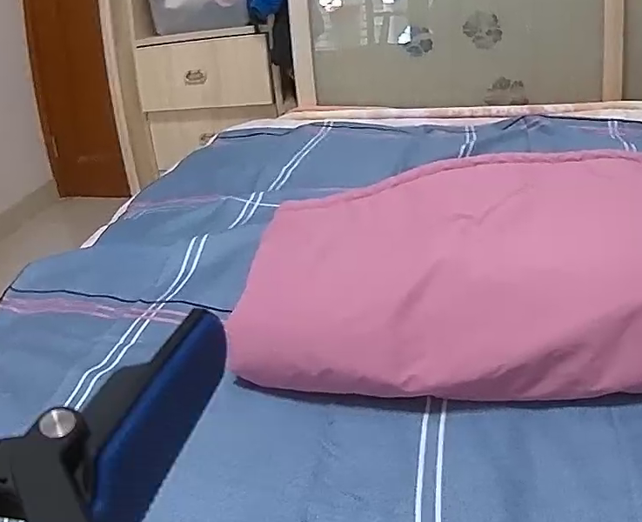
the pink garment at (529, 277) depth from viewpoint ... 16.0 in
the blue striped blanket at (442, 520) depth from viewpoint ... 12.9 in
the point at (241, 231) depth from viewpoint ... 27.5 in
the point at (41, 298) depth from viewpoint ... 24.8 in
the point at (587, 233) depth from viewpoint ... 16.9 in
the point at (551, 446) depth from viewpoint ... 14.2 in
